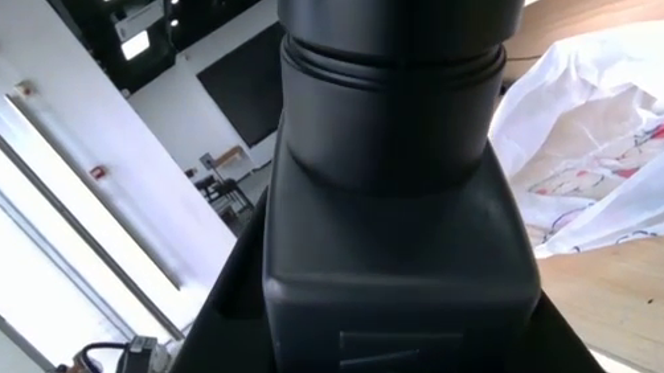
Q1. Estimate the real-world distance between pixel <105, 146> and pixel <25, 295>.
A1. 125.5 centimetres

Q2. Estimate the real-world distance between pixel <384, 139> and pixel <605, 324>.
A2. 34.3 centimetres

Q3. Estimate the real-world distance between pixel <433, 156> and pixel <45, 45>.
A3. 370.4 centimetres

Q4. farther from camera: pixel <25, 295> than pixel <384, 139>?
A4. Yes

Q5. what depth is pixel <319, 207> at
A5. 6.7 centimetres

